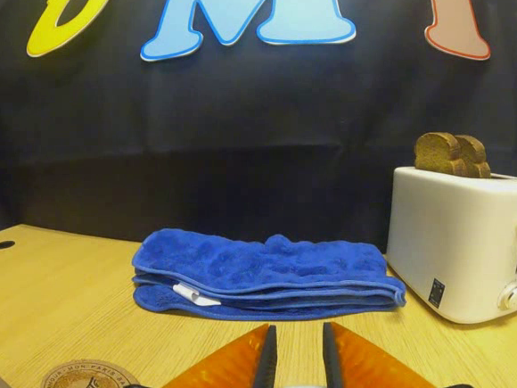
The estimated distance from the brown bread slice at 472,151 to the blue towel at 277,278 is 27.6 cm.
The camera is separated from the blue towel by 29.6 cm.
